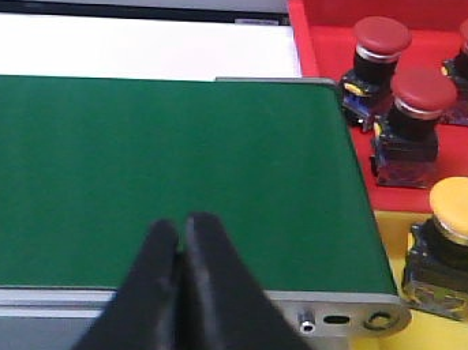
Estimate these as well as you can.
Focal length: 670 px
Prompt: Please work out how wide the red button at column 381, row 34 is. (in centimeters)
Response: 3.5 cm

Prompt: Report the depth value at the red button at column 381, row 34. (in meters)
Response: 0.446 m

